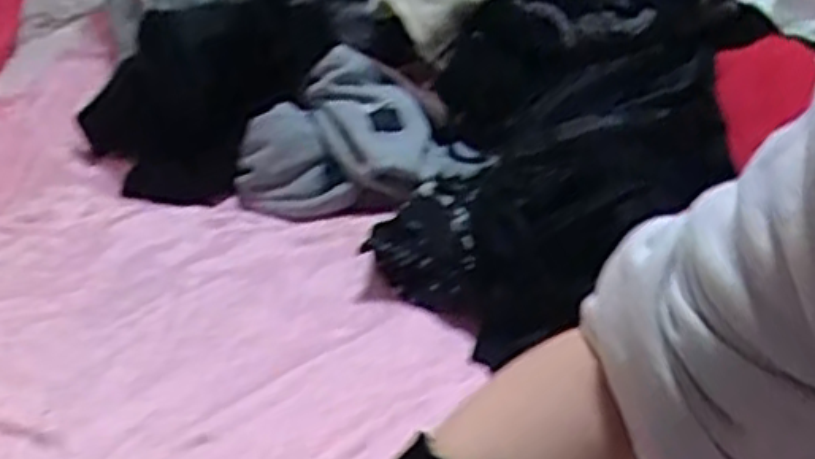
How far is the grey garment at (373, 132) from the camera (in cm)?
101.5
